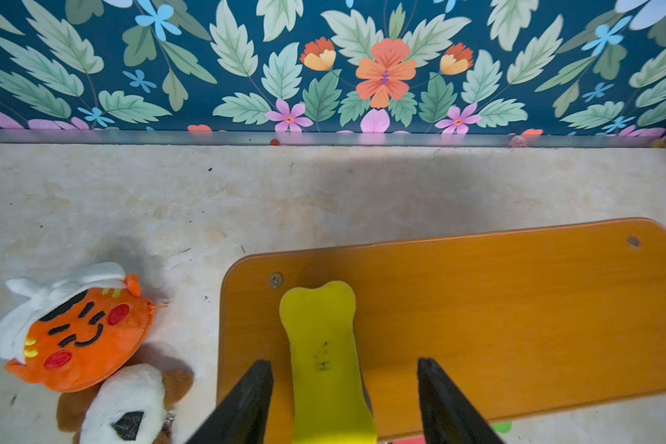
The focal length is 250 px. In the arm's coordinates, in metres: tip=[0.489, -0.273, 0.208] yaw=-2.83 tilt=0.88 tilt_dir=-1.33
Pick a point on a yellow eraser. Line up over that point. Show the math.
Yellow eraser: at (334, 418)
Going straight down, the gripper lands at: (344, 366)
Error right in the image: about -0.005 m
Error up in the image: about -0.018 m
Image right, in the arm's axes = (cos(yaw), sin(yaw)) = (cos(-2.83), sin(-2.83)) = (-0.952, -0.307)
Image up, in the arm's axes = (-sin(yaw), cos(yaw)) = (0.307, -0.952)
Move = error right * image right + error up * image up = -0.005 * (-0.952, -0.307) + (-0.018) * (0.307, -0.952) = (-0.001, 0.019) m
Goal = tip + move = (0.489, -0.273) + (-0.001, 0.019) = (0.488, -0.254) m
Distance to move = sqrt((-0.001)^2 + 0.019^2) = 0.019 m
Lined up to begin with (within 0.02 m)? 0.019 < 0.02, so yes
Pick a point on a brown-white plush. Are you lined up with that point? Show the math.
Brown-white plush: at (115, 414)
Going straight down, the gripper lands at: (344, 366)
Error right in the image: about -0.182 m
Error up in the image: about -0.042 m
Image right, in the arm's axes = (cos(yaw), sin(yaw)) = (cos(-2.83), sin(-2.83)) = (-0.952, -0.307)
Image up, in the arm's axes = (-sin(yaw), cos(yaw)) = (0.307, -0.952)
Move = error right * image right + error up * image up = -0.182 * (-0.952, -0.307) + (-0.042) * (0.307, -0.952) = (0.160, 0.096) m
Goal = tip + move = (0.489, -0.273) + (0.160, 0.096) = (0.649, -0.177) m
Distance to move = sqrt(0.160^2 + 0.096^2) = 0.187 m
Lined up (within 0.02 m)? 0.187 >= 0.02, so no
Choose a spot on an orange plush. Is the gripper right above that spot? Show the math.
Orange plush: at (69, 337)
Going straight down, the gripper lands at: (344, 366)
Error right in the image: about -0.217 m
Error up in the image: about 0.013 m
Image right, in the arm's axes = (cos(yaw), sin(yaw)) = (cos(-2.83), sin(-2.83)) = (-0.952, -0.307)
Image up, in the arm's axes = (-sin(yaw), cos(yaw)) = (0.307, -0.952)
Move = error right * image right + error up * image up = -0.217 * (-0.952, -0.307) + 0.013 * (0.307, -0.952) = (0.211, 0.054) m
Goal = tip + move = (0.489, -0.273) + (0.211, 0.054) = (0.700, -0.219) m
Distance to move = sqrt(0.211^2 + 0.054^2) = 0.218 m
Lined up (within 0.02 m)? 0.218 >= 0.02, so no
